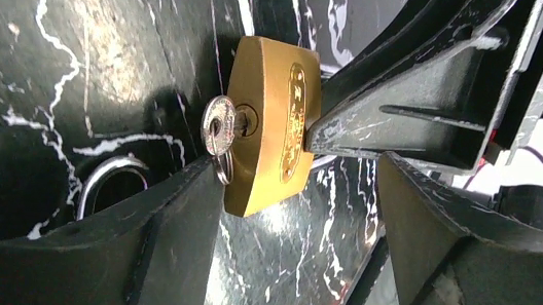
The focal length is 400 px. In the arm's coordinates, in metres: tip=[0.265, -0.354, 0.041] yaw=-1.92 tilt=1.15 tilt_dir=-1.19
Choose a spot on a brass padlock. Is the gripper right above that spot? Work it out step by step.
Brass padlock: pixel (274, 92)
Where the gripper would land: (277, 156)
Error right in the picture ≈ -0.002 m
Error up in the picture ≈ 0.025 m
Picture right, in the arm's axes = (cos(yaw), sin(yaw)) = (cos(-1.92), sin(-1.92)) = (-0.342, -0.940)
Picture up, in the arm's axes = (-sin(yaw), cos(yaw)) = (0.940, -0.342)
Move = error right * picture right + error up * picture up = -0.002 * (-0.342, -0.940) + 0.025 * (0.940, -0.342) = (0.024, -0.007) m
Target = tip + move = (0.265, -0.354) + (0.024, -0.007) = (0.289, -0.361) m
Distance to move = sqrt(0.024^2 + (-0.007)^2) = 0.025 m
Lined up (within 0.02 m)? 0.025 >= 0.02, so no
